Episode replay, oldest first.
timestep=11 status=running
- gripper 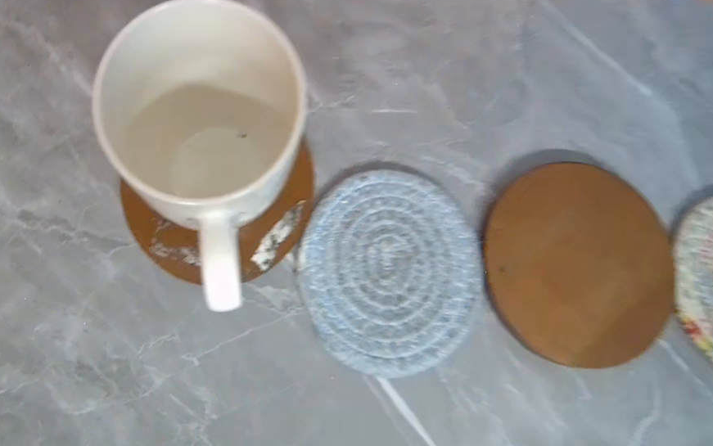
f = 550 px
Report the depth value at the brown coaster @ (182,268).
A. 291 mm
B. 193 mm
A
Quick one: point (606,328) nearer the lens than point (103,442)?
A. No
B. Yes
A
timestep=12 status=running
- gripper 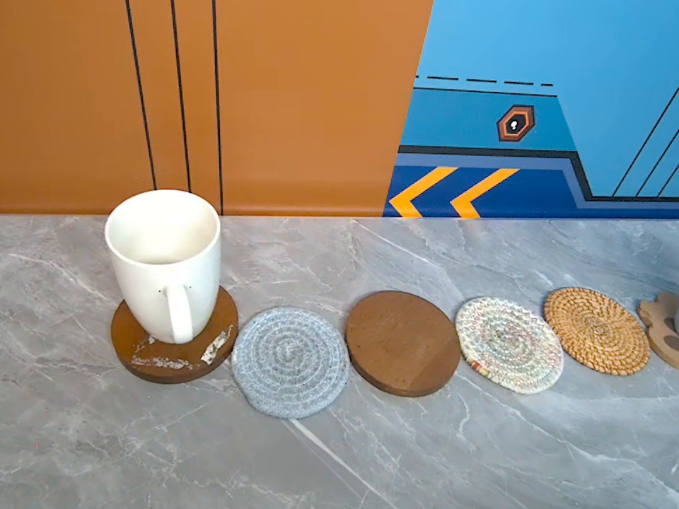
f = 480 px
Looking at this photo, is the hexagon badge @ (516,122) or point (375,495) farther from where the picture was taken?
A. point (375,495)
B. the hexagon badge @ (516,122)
B
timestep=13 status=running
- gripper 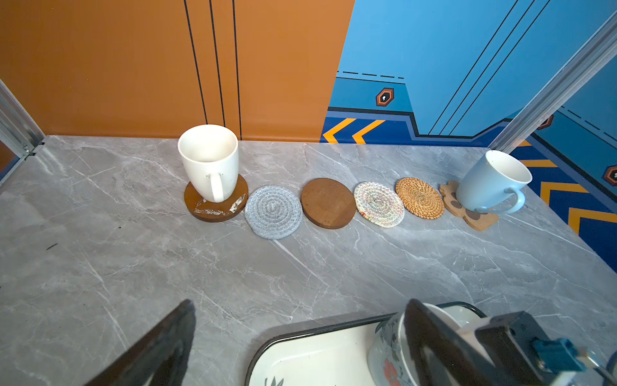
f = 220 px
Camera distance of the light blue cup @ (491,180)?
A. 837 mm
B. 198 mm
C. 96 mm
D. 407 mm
D
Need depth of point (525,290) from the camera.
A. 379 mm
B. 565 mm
A
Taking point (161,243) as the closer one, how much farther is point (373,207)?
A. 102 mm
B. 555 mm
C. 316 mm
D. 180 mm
A
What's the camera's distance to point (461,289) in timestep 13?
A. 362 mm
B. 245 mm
A
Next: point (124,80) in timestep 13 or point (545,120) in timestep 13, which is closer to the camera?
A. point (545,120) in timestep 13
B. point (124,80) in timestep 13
B
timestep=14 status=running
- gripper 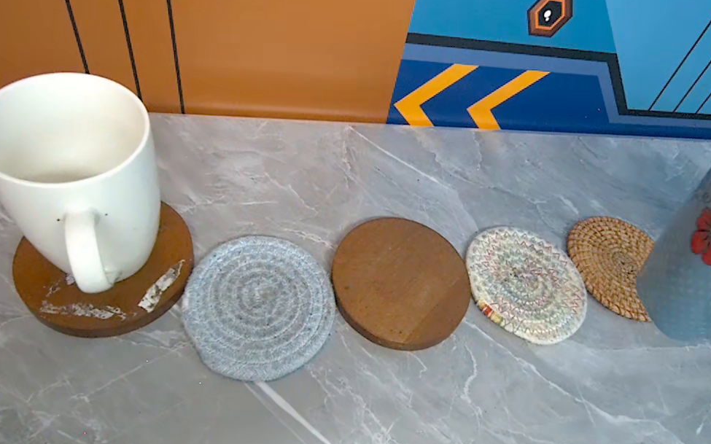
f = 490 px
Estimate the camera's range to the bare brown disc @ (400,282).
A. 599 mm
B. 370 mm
B
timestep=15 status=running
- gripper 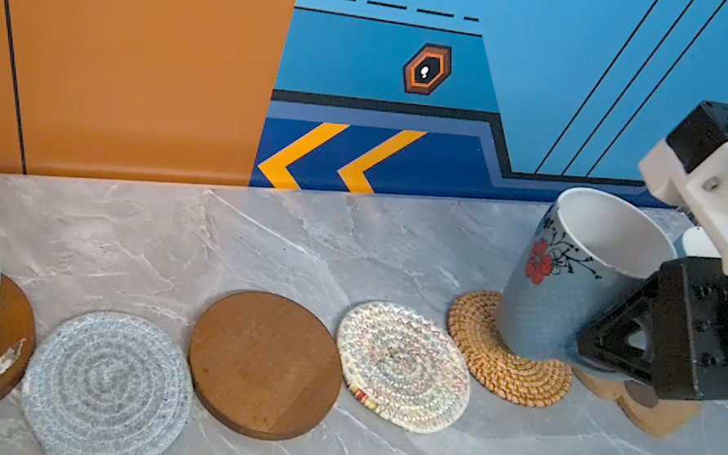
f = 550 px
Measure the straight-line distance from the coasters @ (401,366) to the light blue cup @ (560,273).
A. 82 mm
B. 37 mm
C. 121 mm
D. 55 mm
C
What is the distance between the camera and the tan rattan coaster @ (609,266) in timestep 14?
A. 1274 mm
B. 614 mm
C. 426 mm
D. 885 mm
C
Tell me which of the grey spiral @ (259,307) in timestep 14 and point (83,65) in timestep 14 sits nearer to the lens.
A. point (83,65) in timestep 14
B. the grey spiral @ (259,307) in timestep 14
B
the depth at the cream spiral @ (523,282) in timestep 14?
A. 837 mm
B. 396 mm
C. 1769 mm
B
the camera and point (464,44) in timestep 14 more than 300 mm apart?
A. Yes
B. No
A
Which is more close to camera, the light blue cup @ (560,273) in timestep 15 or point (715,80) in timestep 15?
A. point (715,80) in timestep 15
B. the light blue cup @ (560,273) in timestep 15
B
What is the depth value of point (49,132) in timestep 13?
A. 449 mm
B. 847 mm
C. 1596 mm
A
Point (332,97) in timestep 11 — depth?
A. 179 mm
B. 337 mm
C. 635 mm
B
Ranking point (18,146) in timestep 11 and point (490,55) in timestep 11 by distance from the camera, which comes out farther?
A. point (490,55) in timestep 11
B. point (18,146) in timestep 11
A
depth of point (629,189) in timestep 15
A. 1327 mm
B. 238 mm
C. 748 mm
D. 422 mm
C
